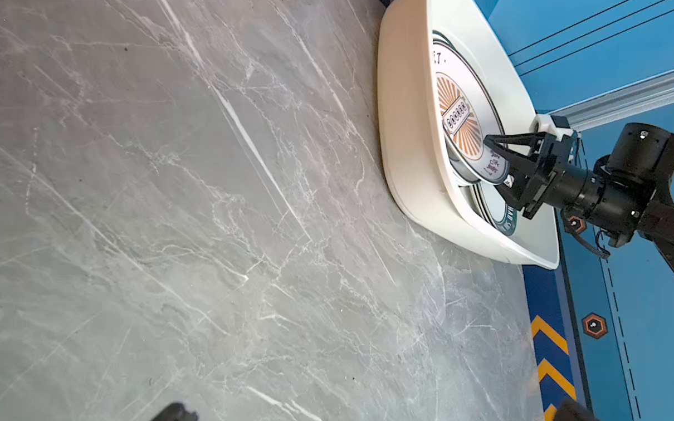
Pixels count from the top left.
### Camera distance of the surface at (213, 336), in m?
Roughly 0.245 meters.

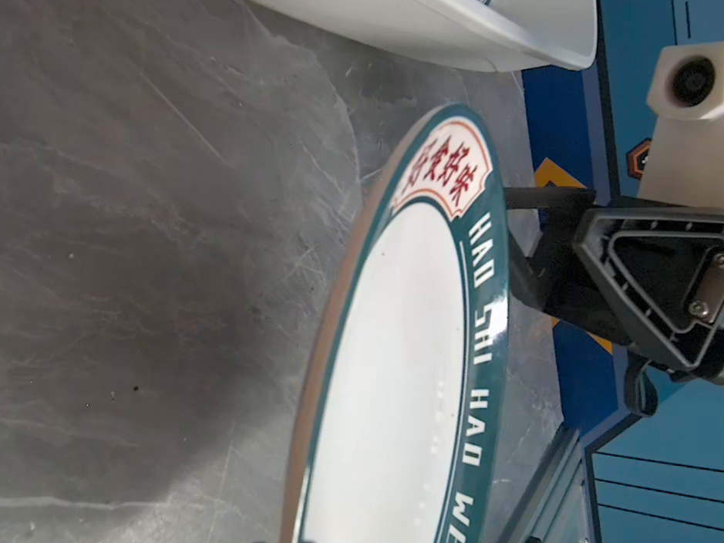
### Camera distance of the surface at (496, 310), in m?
Roughly 0.209 meters.

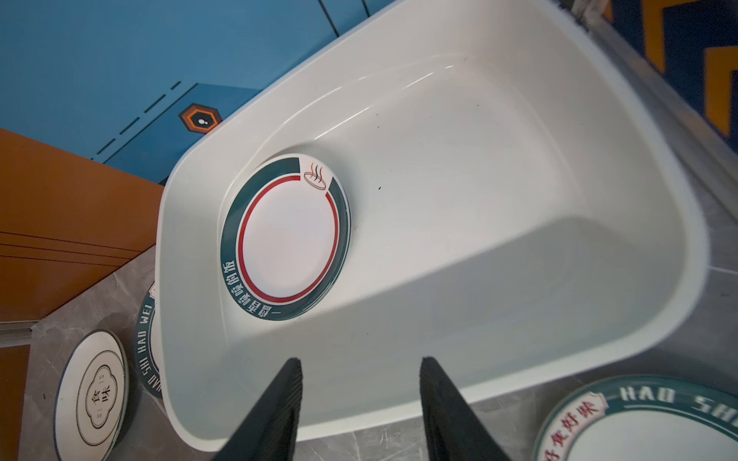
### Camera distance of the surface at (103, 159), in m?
Roughly 0.321 meters.

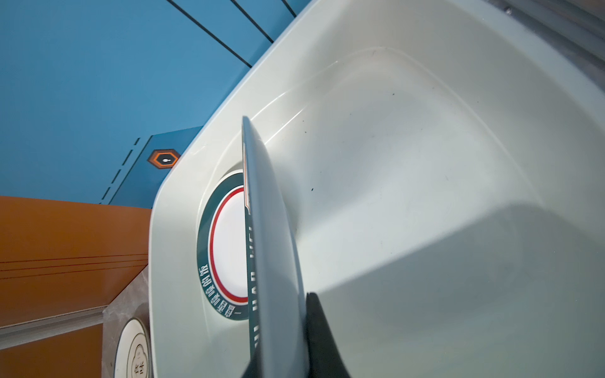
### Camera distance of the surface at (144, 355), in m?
Roughly 0.477 meters.

